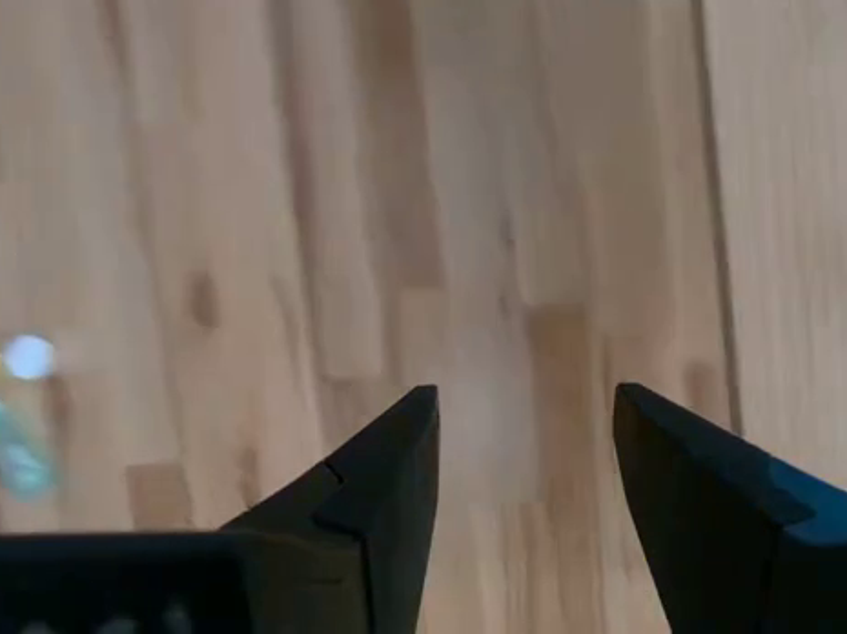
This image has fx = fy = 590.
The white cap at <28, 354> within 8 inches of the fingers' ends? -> no
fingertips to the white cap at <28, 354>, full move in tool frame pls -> left: 11.3 inches / down: 3.8 inches / forward: 8.9 inches
